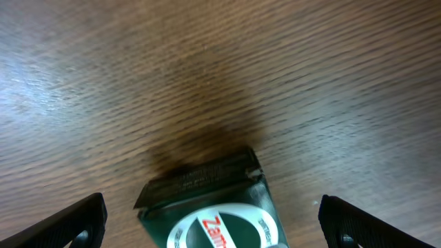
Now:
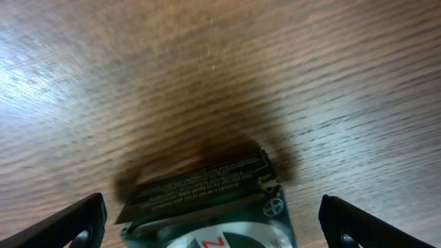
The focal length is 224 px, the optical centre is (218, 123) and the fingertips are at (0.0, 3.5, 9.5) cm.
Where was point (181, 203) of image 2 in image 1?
[185, 191]
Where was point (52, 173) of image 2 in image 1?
[79, 171]
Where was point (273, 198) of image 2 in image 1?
[256, 184]
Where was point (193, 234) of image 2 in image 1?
[195, 215]
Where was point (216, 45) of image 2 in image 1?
[210, 65]
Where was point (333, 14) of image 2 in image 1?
[301, 39]
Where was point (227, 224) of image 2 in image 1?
[222, 206]
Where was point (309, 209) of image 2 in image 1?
[294, 199]
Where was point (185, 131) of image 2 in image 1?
[187, 134]
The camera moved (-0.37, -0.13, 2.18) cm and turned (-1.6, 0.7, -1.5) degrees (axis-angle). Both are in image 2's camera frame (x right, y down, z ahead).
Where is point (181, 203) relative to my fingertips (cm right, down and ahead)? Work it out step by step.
Match in image 1: (185, 191)
Lens distortion: small
With the camera's turn undone = (185, 191) rotated by (1.6, -0.7, 1.5) degrees = (181, 183)
Parallax in y = 183 - 203 = -20 px
Pixels from centre = 183 - 123 = 60 px
Depth = (focal length * move down - pixels from centre * move ahead) / parallax = (224 * (-0.13) - 60 * 2.18) / (-20) = (-29.12 - 130.8) / (-20) = -159.92 / (-20) = 8.0 cm
Right of the camera = (x - centre x) * depth / focal length = (181 - 218) * 8.0 / 224 = -1.3 cm
Down from the camera = (y - centre y) * depth / focal length = (203 - 123) * 8.0 / 224 = 2.9 cm
From the fingertips = (right, down, depth) - fingertips = (-1.3, 2.9, 8.0) - (0.0, 3.5, 9.5) = (-1.3, -0.6, -1.5) cm
Between the fingers? maybe
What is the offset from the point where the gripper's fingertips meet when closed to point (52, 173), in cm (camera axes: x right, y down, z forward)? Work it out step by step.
Match in image 1: (79, 171)
Lens distortion: small
With the camera's turn undone = (79, 171) rotated by (1.6, -0.7, 1.5) degrees = (75, 161)
Parallax in x = 75 - 52 = 23 px
Pixels from centre = 75 - 218 = -143 px
Depth = (focal length * move right - pixels from centre * move ahead) / parallax = (224 * (-0.37) - (-143) * 2.18) / 23 = (-82.88 - (-311.74)) / 23 = 228.86 / 23 = 10.0 cm
Right of the camera = (x - centre x) * depth / focal length = (52 - 218) * 10.0 / 224 = -7.4 cm
Down from the camera = (y - centre y) * depth / focal length = (173 - 123) * 10.0 / 224 = 2.2 cm
From the fingertips = (right, down, depth) - fingertips = (-7.4, 2.2, 10.0) - (0.0, 3.5, 9.5) = (-7.4, -1.3, 0.5) cm
Between the fingers? no
